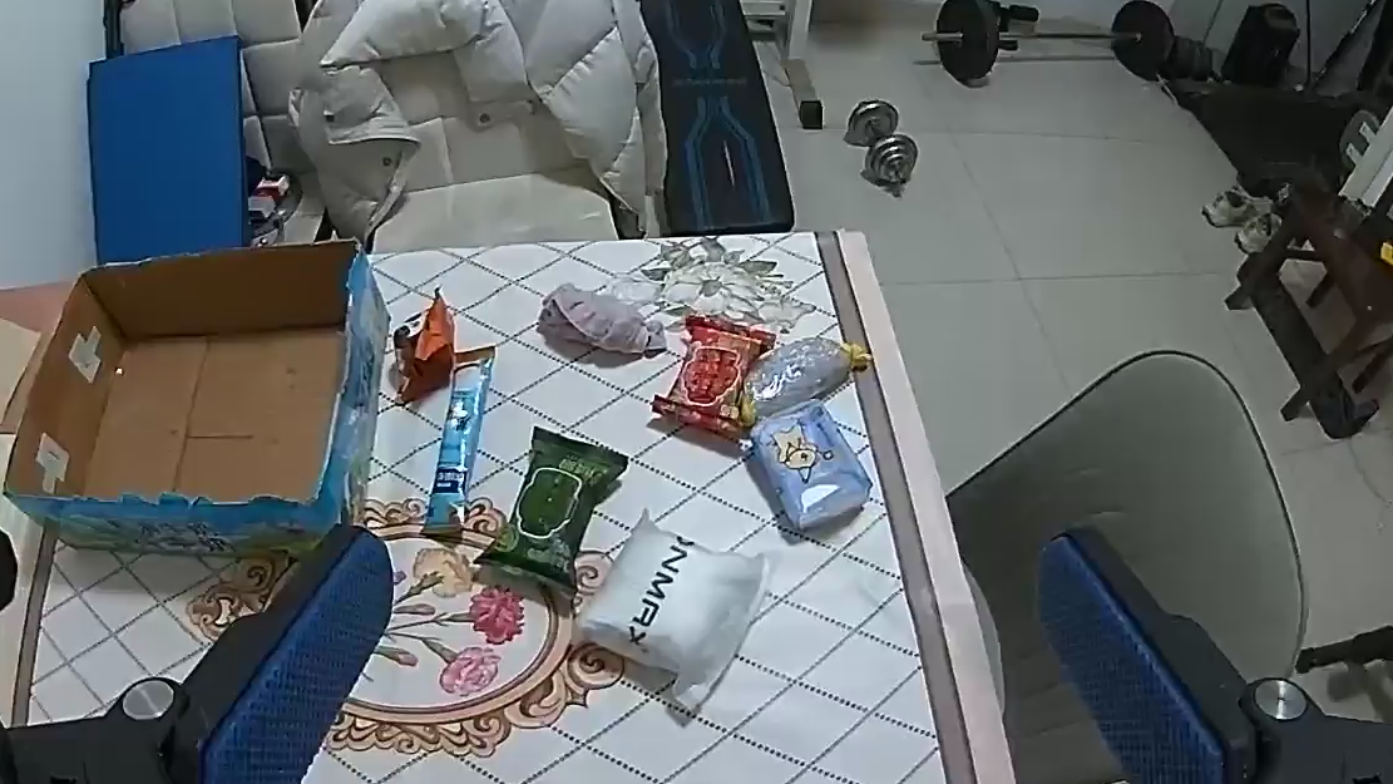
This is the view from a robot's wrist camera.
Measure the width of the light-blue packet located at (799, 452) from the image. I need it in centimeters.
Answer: roughly 7.3 cm
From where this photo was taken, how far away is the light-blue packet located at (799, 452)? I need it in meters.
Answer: roughly 0.586 m
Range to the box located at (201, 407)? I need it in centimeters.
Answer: roughly 58.9 cm
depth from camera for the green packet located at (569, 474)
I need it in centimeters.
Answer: roughly 55.9 cm
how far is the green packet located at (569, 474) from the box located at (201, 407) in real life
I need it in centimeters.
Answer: roughly 36.3 cm
